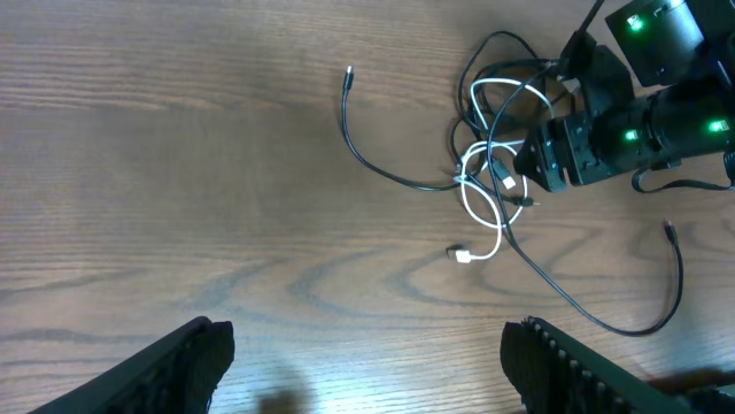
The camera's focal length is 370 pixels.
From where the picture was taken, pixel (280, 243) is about 41 centimetres away.
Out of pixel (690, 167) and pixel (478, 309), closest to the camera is pixel (478, 309).
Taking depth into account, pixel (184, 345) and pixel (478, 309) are 41 centimetres apart.
